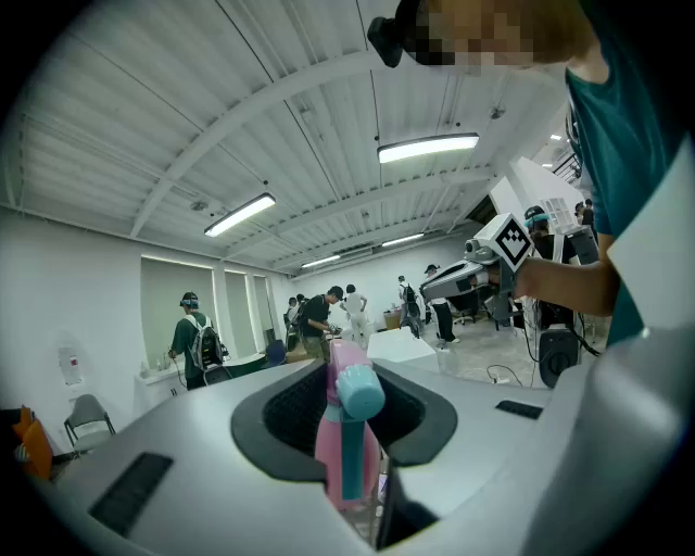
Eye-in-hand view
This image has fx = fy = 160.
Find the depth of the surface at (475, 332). 286.2 centimetres.
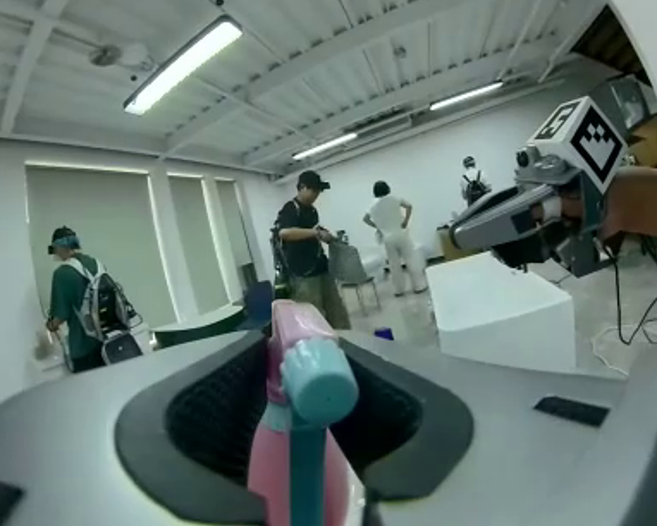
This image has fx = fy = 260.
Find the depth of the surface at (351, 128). 413.7 centimetres.
